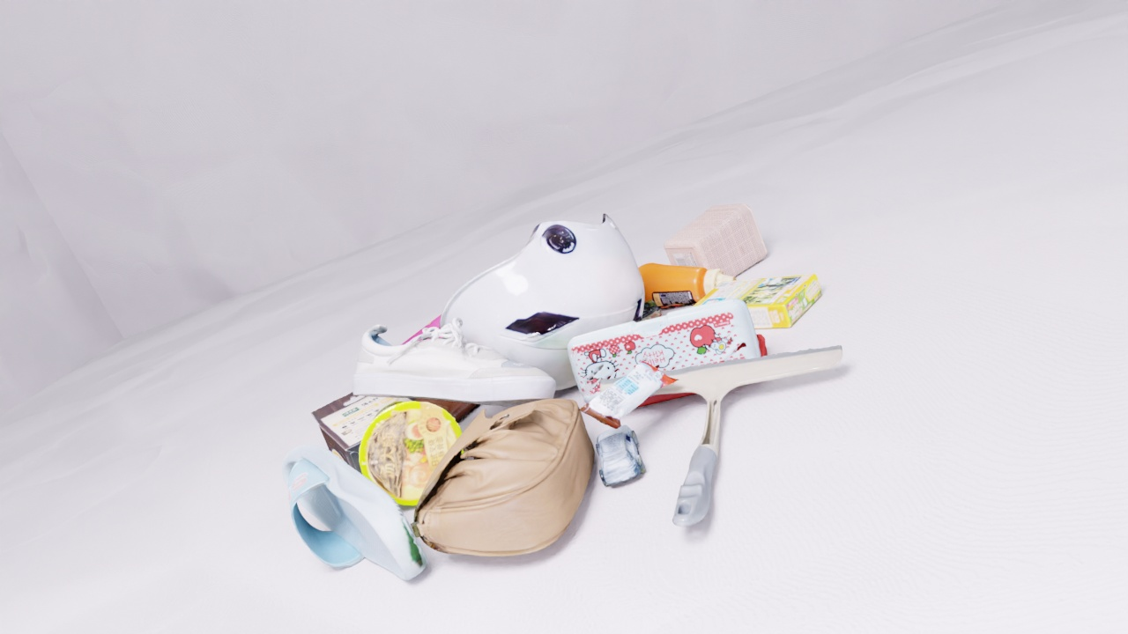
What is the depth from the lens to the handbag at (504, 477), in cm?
75.6
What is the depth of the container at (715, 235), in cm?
117.3
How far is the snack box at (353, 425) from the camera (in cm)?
102.5
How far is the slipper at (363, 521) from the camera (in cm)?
78.7
